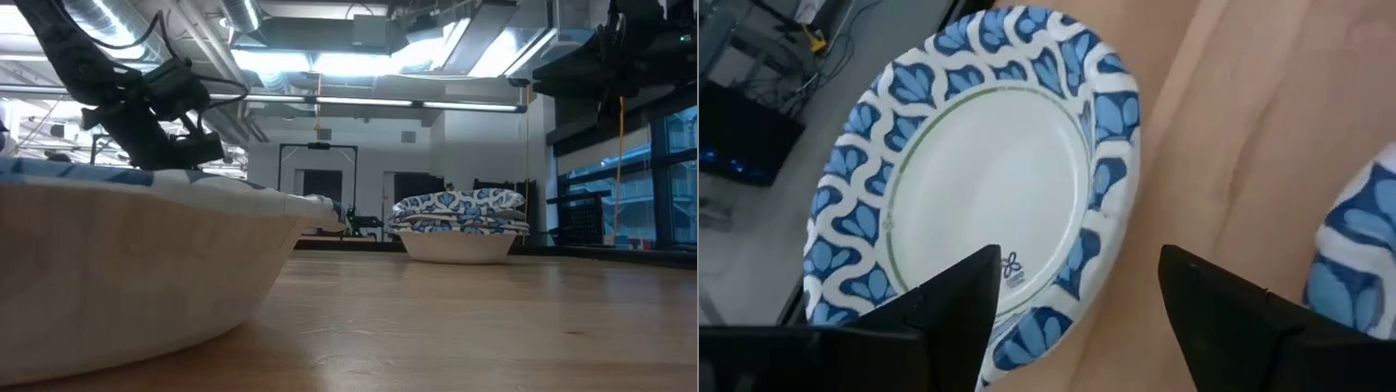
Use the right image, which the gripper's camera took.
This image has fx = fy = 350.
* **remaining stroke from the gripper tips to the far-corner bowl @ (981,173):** 10.1cm.
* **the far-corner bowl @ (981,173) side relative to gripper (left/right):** Left.
